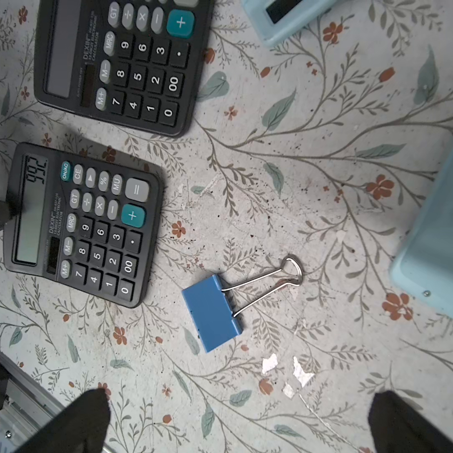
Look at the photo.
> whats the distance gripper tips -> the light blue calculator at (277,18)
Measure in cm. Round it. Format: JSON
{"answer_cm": 20}
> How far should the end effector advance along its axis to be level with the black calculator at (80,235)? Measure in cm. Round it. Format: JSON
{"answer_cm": 19}
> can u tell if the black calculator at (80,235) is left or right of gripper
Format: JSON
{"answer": "left"}
